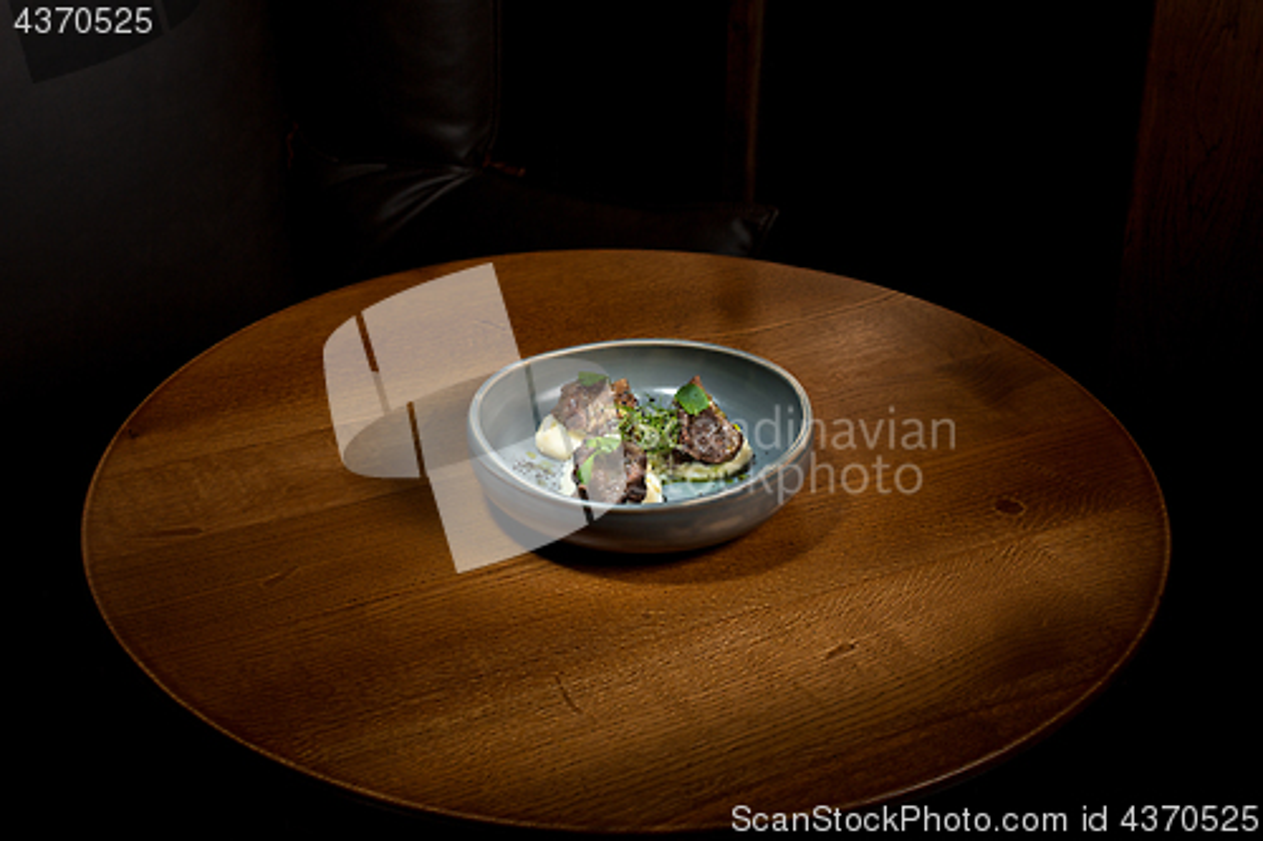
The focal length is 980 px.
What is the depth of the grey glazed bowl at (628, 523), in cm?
97.2
